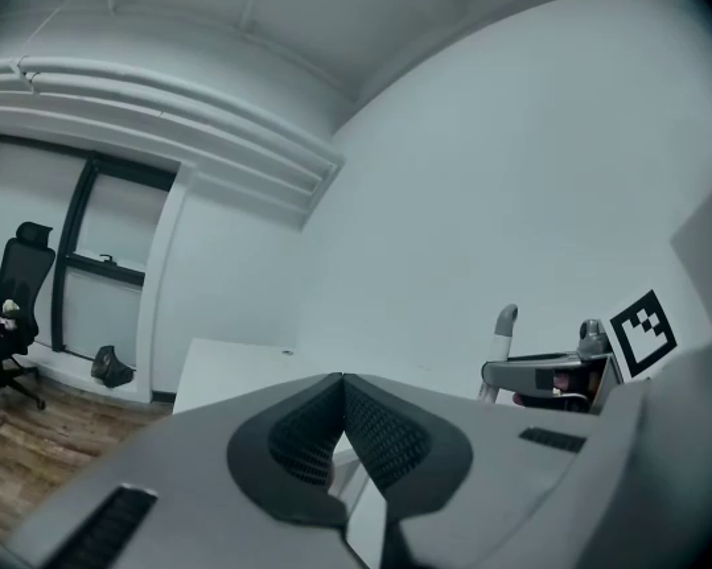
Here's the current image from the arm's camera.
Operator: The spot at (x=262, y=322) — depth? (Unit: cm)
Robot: 151.6
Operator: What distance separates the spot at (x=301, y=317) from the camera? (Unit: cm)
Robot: 123.9
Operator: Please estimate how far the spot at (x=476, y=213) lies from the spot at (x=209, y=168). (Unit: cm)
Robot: 170.2
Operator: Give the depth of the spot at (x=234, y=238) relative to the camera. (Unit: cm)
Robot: 132.8
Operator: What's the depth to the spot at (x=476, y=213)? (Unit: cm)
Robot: 50.8
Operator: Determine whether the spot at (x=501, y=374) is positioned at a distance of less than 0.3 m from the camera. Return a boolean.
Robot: true
